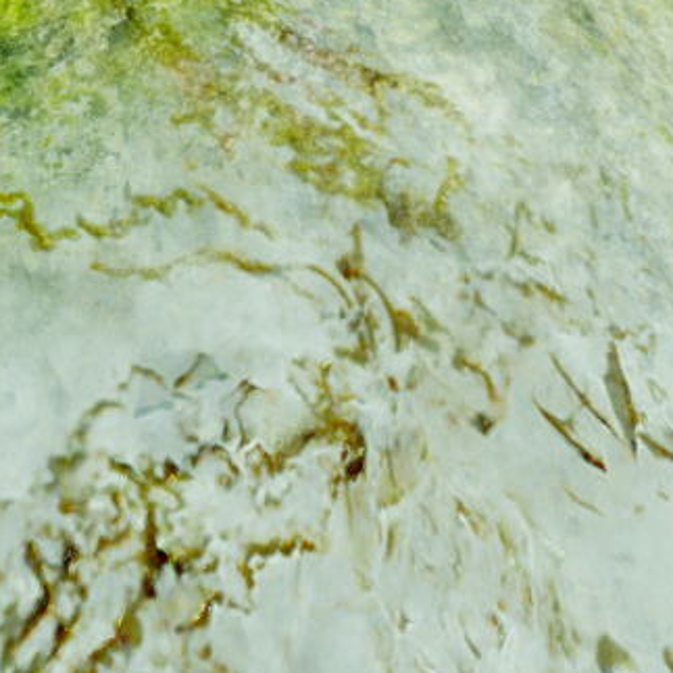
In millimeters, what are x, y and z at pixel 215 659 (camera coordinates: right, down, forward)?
(-367, 915, 2063)

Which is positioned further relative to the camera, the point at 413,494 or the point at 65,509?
the point at 413,494

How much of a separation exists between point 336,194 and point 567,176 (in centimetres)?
99

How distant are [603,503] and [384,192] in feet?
4.12

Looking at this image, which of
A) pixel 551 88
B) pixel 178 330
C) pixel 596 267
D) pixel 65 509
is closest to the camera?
pixel 65 509

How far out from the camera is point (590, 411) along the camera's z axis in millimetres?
2495

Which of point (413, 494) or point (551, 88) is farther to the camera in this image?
point (551, 88)

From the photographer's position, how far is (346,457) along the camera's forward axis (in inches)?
88.1

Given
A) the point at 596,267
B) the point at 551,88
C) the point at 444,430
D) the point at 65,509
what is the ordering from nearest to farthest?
the point at 65,509 → the point at 444,430 → the point at 596,267 → the point at 551,88

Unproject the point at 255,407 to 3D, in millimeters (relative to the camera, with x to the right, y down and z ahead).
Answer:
(-274, 215, 2189)

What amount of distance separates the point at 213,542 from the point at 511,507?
0.96 metres

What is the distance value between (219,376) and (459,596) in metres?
1.00

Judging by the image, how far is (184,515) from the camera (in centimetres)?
209

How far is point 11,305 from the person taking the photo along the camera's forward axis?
80.1 inches

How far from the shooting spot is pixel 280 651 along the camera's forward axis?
2.12 meters

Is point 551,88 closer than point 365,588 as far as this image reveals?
No

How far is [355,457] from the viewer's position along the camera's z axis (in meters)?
2.25

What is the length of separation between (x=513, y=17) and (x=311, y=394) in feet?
6.32

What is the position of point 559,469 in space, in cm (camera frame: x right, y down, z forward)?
(71, 41, 242)

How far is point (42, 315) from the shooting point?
2.05 metres

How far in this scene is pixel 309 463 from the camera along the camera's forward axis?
7.24 ft

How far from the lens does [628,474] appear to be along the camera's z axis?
248cm

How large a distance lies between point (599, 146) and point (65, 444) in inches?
93.3
